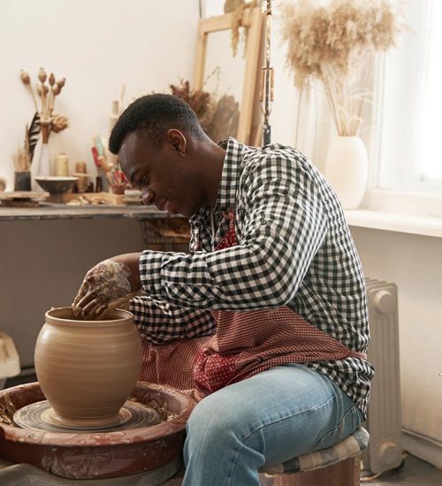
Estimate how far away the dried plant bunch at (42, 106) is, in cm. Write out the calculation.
Edge pixels: (21, 70), (47, 143)
Physical size ≈ 34.7 cm
Apparent size = √((47 − 21)² + (143 − 70)²) = 77 px
Focal length ≈ 720 px
Depth = focal length × physical size ÷ apparent size = 720 × 34.7 ÷ 77 = 324.5 cm
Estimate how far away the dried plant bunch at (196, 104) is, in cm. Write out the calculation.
Edge pixels: (170, 84), (209, 128)
Physical size ≈ 27.5 cm
Apparent size = √((209 − 170)² + (128 − 84)²) = 59 px
Depth = focal length × physical size ÷ apparent size = 720 × 27.5 ÷ 59 = 335.6 cm
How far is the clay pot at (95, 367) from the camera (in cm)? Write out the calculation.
Edge pixels: (71, 308), (71, 425)
Physical size ≈ 26.5 cm
Apparent size = 425 − 308 = 117 px
Depth = focal length × physical size ÷ apparent size = 720 × 26.5 ÷ 117 = 163.1 cm
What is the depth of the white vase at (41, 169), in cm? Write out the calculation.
Edge pixels: (40, 140), (40, 191)
Physical size ≈ 22.7 cm
Apparent size = 191 − 140 = 51 px
Depth = focal length × physical size ÷ apparent size = 720 × 22.7 ÷ 51 = 320.5 cm
